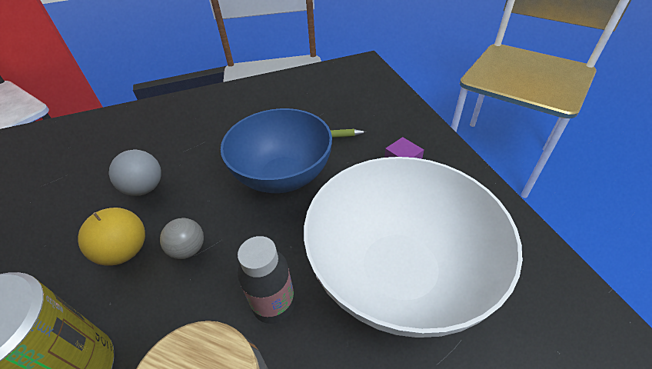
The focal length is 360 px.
I'd like the distance from the camera to the ball at 181,238. Report lengths in millimetres. Roughly is fine. Number only. 354
If I drew a straight line from pixel 387,176 to the ball at 181,238, how long would it be? Report lengths in millimetres. Roughly is fine. Number only. 222
am i right that the bottle at 265,280 is further from camera than the bowl at 277,149 No
